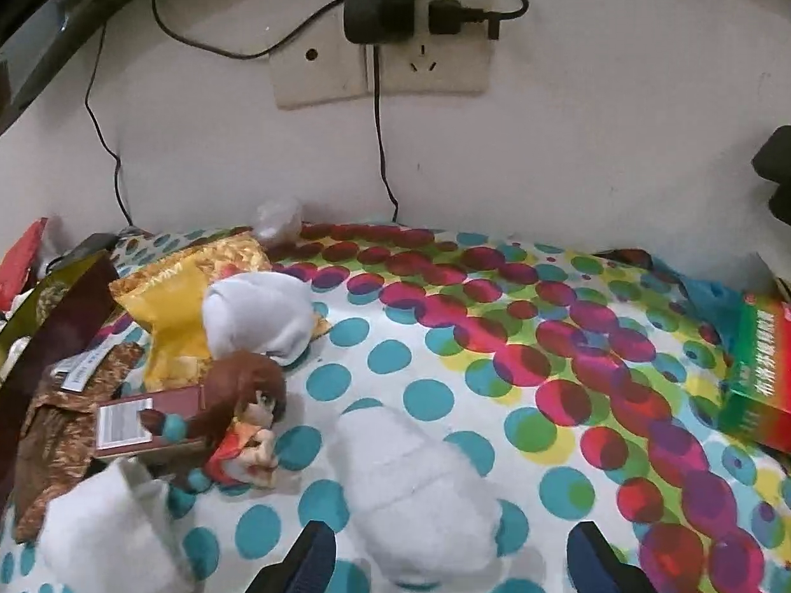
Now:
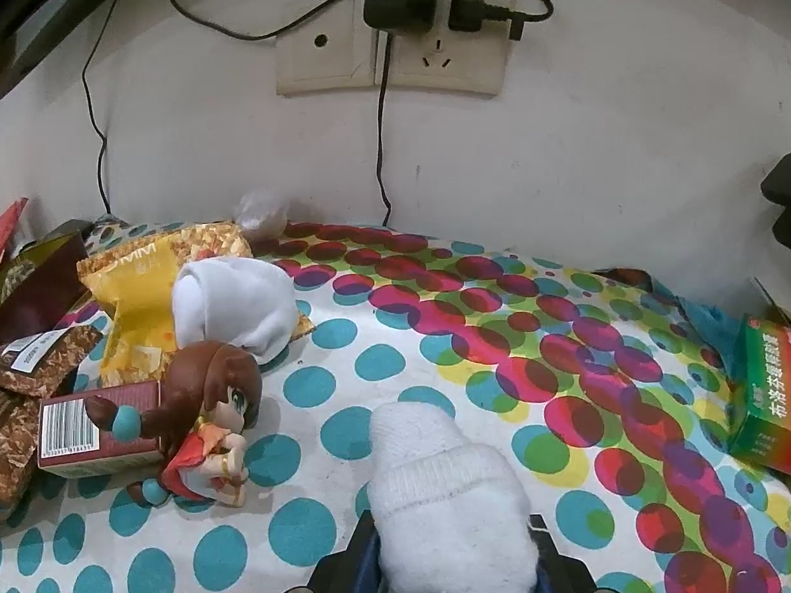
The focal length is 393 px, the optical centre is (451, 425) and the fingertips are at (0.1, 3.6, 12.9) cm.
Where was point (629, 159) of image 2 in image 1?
[618, 142]
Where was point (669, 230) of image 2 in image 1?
[664, 207]
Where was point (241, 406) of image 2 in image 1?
[269, 405]
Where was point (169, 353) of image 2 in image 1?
[204, 360]
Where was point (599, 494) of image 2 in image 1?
[582, 469]
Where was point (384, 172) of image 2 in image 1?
[388, 171]
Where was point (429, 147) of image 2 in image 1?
[428, 146]
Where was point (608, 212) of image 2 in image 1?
[603, 195]
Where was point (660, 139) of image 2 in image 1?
[646, 119]
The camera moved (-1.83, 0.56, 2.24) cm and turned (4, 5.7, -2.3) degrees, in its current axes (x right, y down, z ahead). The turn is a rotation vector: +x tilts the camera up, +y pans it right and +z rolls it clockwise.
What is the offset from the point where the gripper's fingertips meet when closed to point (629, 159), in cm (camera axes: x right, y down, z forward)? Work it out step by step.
In image 1: (618, 142)
Lens distortion: large, but it mostly cancels out here
With the camera's turn undone = (618, 142) rotated by (-4, -5.7, 2.3) degrees = (577, 196)
Disparity in x = 577 - 629 = -52 px
Pixels from centre = 577 - 451 = 126 px
Depth = (focal length · move right - pixels from centre · move ahead) / disparity = (393 · (-1.83) - 126 · 2.24) / (-52) = (-719.19 - 282.24) / (-52) = -1001.43 / (-52) = 19.3 cm
Right of the camera ≈ 11.7 cm
Down from the camera ≈ -17.4 cm
Offset = (right, down, depth) - fingertips = (11.7, -17.4, 19.3) - (0.1, 3.6, 12.9) = (11.6, -21.0, 6.4) cm
Between the fingers? no
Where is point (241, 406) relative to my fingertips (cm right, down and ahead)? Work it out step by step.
In image 1: (269, 405)
Lens distortion: too large to triangulate
Depth by eye ≈ 12.9 cm
Right of the camera ≈ -7.7 cm
Down from the camera ≈ -0.7 cm
Offset = (right, down, depth) - fingertips = (-7.7, -0.7, 12.9) - (0.1, 3.6, 12.9) = (-7.8, -4.3, 0.0) cm
Between the fingers? no
